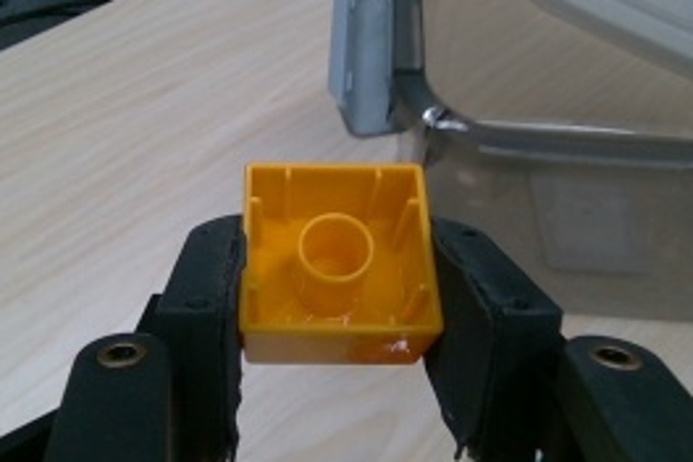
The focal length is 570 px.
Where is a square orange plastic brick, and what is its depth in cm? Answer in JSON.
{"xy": [339, 284], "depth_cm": 9.3}
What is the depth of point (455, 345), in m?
0.084
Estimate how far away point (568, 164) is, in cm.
16.4
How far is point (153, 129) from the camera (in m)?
0.355
